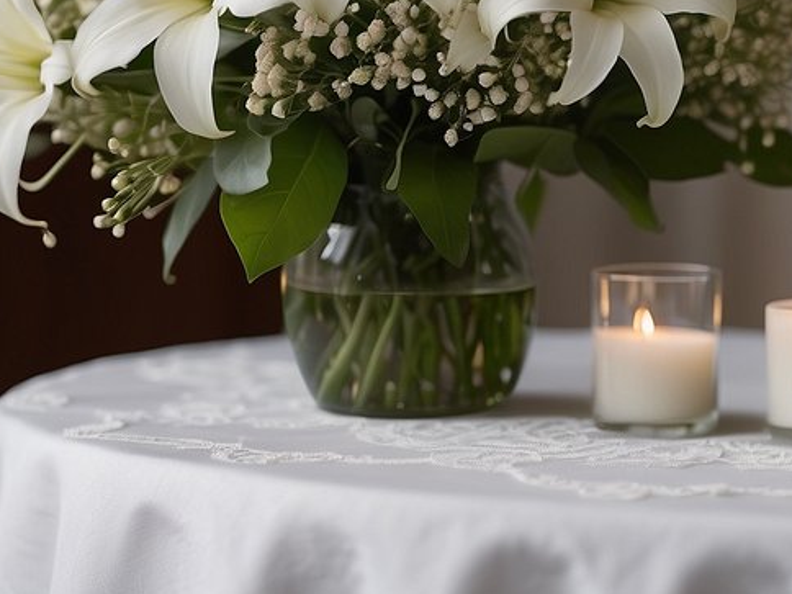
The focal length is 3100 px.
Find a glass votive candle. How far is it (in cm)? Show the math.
Position in the image: (655, 349)
Edges: (653, 434), (660, 264)
Size in the image = √((660 - 653)² + (434 - 264)²) = 170 px
Actual size ≈ 7.8 cm
Depth = focal length · actual size / size in the image = 3100 · 7.8 / 170 = 142.2 cm
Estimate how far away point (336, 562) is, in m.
1.27
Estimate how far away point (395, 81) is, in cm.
140.0
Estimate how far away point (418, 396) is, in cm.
144.9
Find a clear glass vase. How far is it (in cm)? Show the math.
Position in the image: (411, 306)
Edges: (290, 336), (532, 279)
Size in the image = √((532 - 290)² + (336 - 279)²) = 249 px
Actual size ≈ 11.7 cm
Depth = focal length · actual size / size in the image = 3100 · 11.7 / 249 = 145.7 cm
